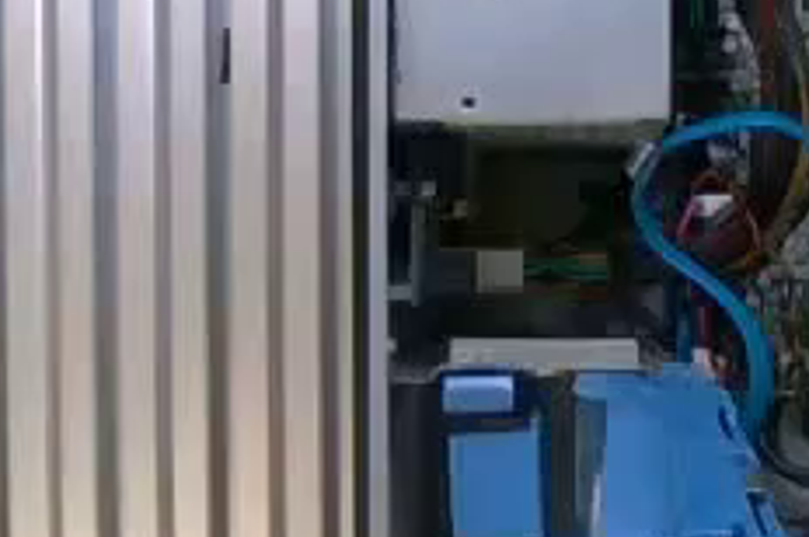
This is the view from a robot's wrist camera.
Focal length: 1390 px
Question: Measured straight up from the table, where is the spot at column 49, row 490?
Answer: 0.0 centimeters

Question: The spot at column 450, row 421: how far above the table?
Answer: 15.2 centimeters

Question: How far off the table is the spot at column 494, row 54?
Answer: 16.3 centimeters

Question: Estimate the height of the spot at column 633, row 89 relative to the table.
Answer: 16.2 centimeters

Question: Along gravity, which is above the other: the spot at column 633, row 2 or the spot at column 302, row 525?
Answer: the spot at column 633, row 2

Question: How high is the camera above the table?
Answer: 47.3 centimeters

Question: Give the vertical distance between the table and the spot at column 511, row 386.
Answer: 15.4 centimeters

